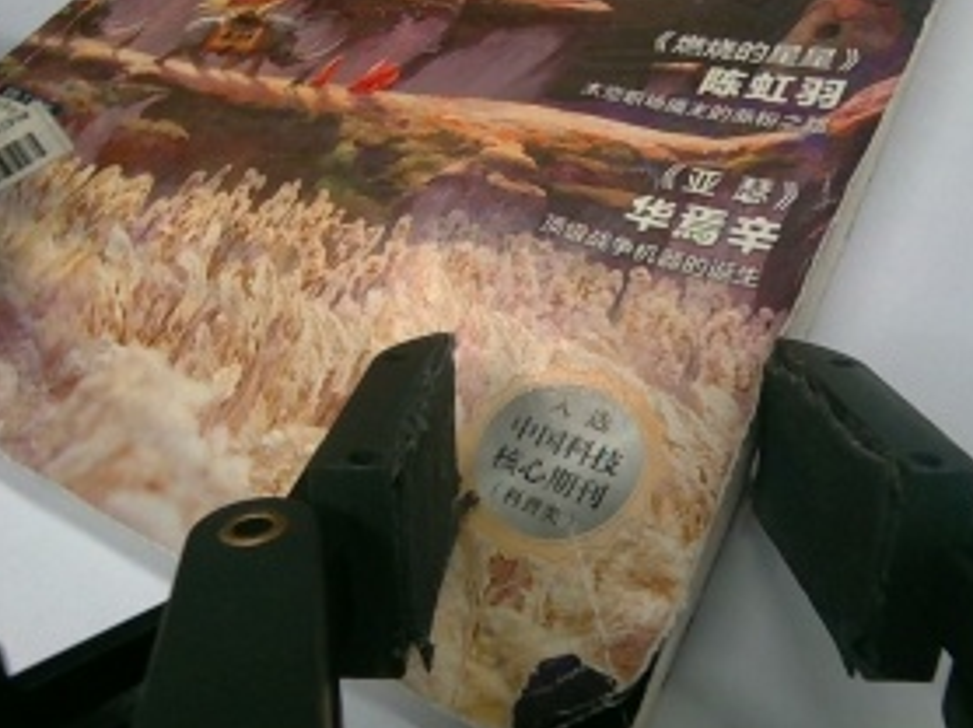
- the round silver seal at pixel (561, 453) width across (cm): 2.0
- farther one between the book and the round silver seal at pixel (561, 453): book
